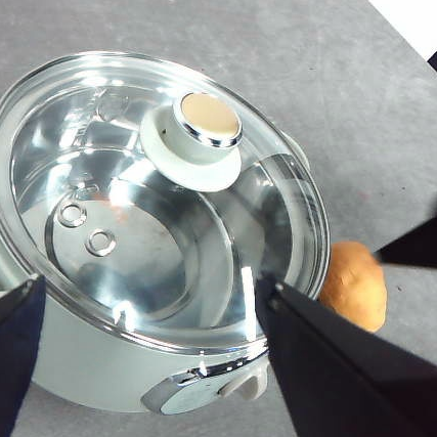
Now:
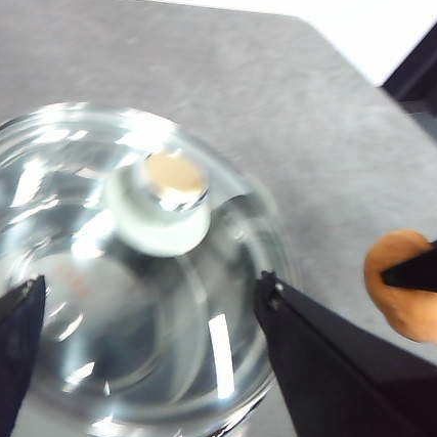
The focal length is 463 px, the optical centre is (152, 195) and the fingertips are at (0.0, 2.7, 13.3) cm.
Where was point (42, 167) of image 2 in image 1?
[81, 112]
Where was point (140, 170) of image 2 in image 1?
[176, 113]
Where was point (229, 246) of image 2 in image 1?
[261, 196]
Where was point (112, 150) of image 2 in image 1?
[147, 100]
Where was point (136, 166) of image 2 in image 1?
[172, 106]
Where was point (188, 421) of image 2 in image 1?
[214, 344]
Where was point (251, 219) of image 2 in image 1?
[284, 173]
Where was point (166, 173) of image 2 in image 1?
[201, 116]
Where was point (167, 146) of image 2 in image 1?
[202, 93]
